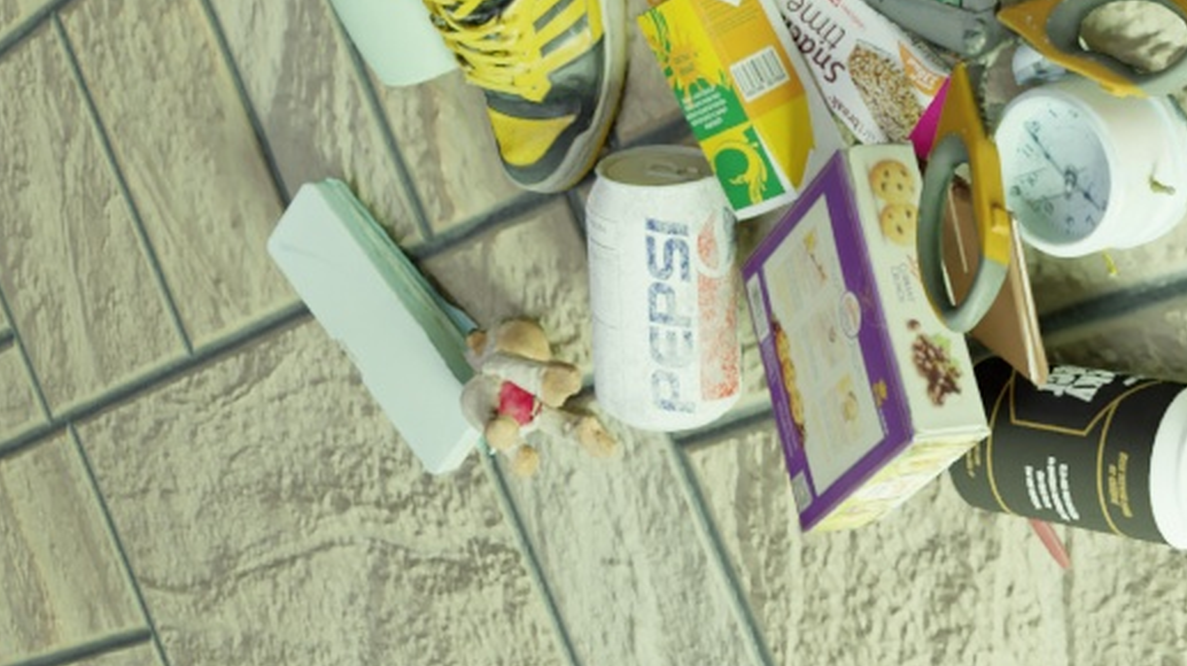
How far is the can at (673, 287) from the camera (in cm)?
111.0
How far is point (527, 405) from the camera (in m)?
1.19
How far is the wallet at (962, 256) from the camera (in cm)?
97.1
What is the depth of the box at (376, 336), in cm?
130.6
